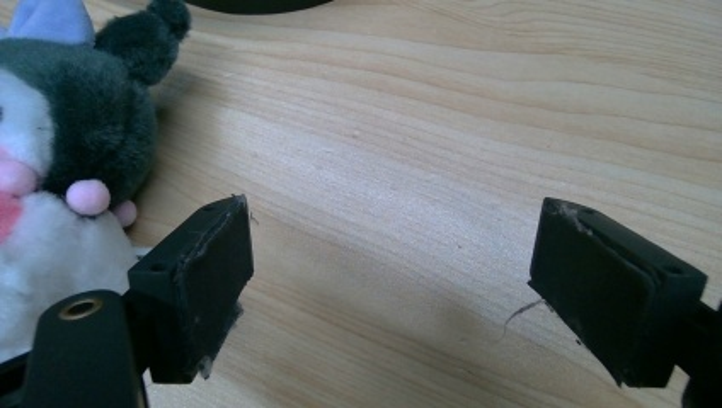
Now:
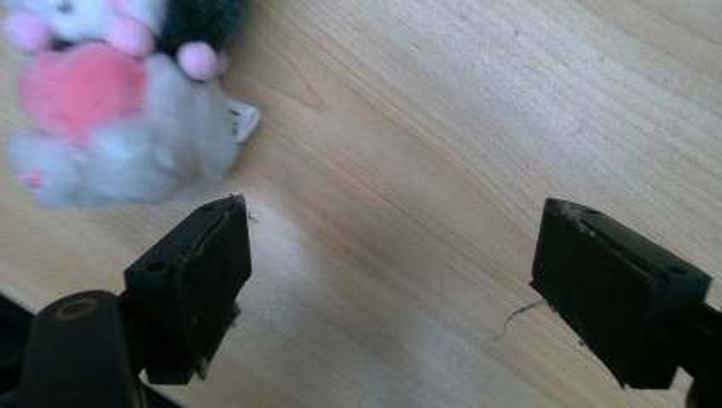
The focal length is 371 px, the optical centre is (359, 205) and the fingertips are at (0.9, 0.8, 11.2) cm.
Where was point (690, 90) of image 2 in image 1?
[574, 149]
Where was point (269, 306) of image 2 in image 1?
out of view
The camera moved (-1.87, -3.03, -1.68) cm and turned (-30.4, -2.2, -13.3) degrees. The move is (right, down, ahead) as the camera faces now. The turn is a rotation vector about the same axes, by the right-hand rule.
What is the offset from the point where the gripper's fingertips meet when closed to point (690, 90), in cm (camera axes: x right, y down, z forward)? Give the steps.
Same point in image 1: (574, 149)
Lens distortion: small
Without the rotation = (574, 149) rotated by (30.4, 2.2, 13.3) degrees = (680, -23)
Shift in y = -23 - 90 = -113 px
Pixels from centre = -23 - 205 = -228 px
Depth = (focal length · move down - pixels from centre · move ahead) / shift = (371 · (-3.03) - (-228) · (-1.68)) / (-113) = (-1124.13 - 383.04) / (-113) = -1507.17 / (-113) = 13.3 cm
Right of the camera = (x - centre x) · depth / focal length = (690 - 359) · 13.3 / 371 = 11.9 cm
Down from the camera = (y - centre y) · depth / focal length = (90 - 205) · 13.3 / 371 = -4.1 cm
From the fingertips = (right, down, depth) - fingertips = (11.9, -4.1, 13.3) - (0.9, 0.8, 11.2) = (11.0, -4.9, 2.1) cm
Would the fingertips close on that exact spot? no
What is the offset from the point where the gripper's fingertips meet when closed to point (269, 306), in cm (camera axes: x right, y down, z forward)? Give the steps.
Same point in image 1: out of view, so can't triangulate
Depth ≈ 14.7 cm
Right of the camera = (x - centre x) · depth / focal length = (269 - 359) · 14.7 / 371 = -3.6 cm
Down from the camera = (y - centre y) · depth / focal length = (306 - 205) · 14.7 / 371 = 4.0 cm
From the fingertips = (right, down, depth) - fingertips = (-3.6, 4.0, 14.7) - (0.9, 0.8, 11.2) = (-4.5, 3.2, 3.5) cm
Would the fingertips close on that exact spot? no
